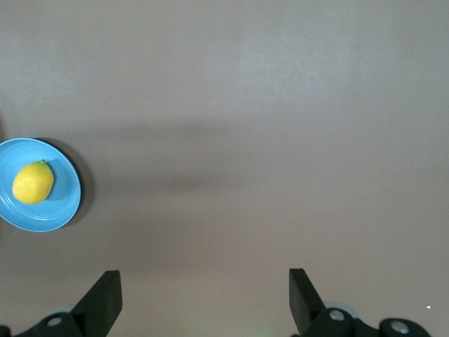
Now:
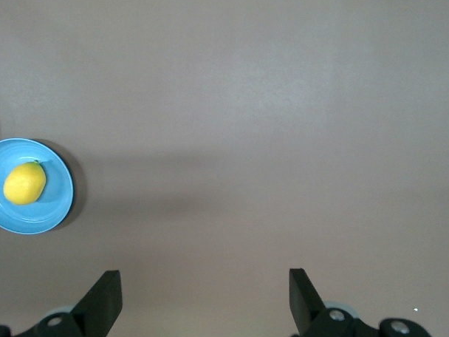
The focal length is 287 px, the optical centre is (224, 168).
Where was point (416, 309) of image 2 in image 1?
[428, 306]
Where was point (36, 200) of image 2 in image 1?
[45, 199]
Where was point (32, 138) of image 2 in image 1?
[37, 137]
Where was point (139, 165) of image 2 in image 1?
[146, 163]
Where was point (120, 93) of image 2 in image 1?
[124, 89]
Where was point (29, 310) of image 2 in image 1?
[46, 302]
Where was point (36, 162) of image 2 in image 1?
[43, 161]
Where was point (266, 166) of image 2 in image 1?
[276, 163]
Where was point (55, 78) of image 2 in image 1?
[57, 75]
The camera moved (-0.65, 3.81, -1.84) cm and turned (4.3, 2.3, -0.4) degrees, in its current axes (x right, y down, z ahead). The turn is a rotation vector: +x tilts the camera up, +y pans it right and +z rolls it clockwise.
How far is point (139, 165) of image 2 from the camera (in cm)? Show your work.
In image 1: (146, 163)
Lens distortion: small
With the camera's turn undone = (146, 163) rotated by (-4.3, -2.3, 0.4) degrees = (133, 184)
Shift in y = 184 - 165 = 19 px
Pixels from centre = 184 - 168 = 16 px
Depth = (focal length × move down - pixels from centre × move ahead) / shift = (287 × 3.81 - 16 × (-1.84)) / 19 = (1093.47 - (-29.44)) / 19 = 1122.91 / 19 = 59.1 cm
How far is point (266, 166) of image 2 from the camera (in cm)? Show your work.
In image 1: (276, 163)
Lens distortion: small
With the camera's turn undone = (276, 163) rotated by (-4.3, -2.3, 0.4) degrees = (264, 185)
Shift in y = 185 - 166 = 19 px
Pixels from centre = 185 - 168 = 17 px
Depth = (focal length × move down - pixels from centre × move ahead) / shift = (287 × 3.81 - 17 × (-1.84)) / 19 = (1093.47 - (-31.28)) / 19 = 1124.75 / 19 = 59.2 cm
